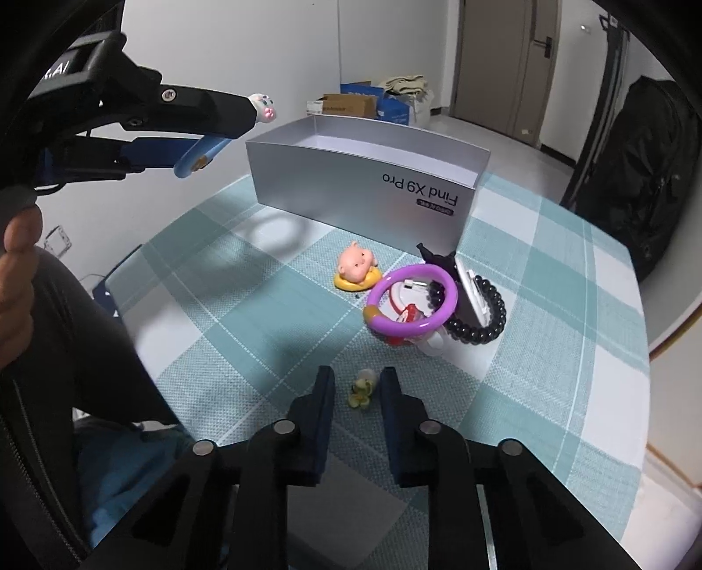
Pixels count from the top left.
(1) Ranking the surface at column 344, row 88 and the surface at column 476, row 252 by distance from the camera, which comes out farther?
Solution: surface at column 344, row 88
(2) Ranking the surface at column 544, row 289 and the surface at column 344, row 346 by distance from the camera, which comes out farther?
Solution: surface at column 544, row 289
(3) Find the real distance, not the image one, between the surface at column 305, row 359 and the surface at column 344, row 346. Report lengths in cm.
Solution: 2.2
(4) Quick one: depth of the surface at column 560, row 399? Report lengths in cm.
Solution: 11.4
